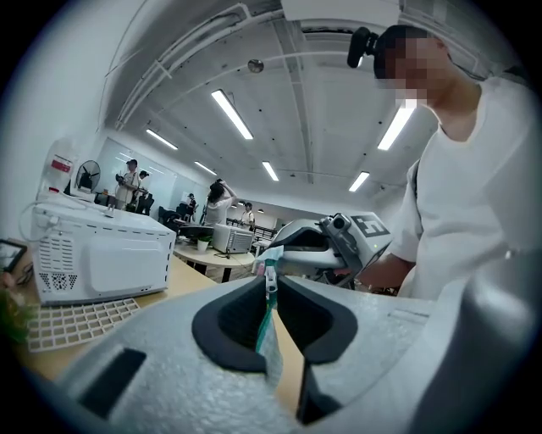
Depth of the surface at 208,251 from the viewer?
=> ~1169 mm.
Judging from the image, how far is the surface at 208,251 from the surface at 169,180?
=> ~5337 mm.
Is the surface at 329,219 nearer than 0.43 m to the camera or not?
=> Yes.
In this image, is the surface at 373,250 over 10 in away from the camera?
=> No.
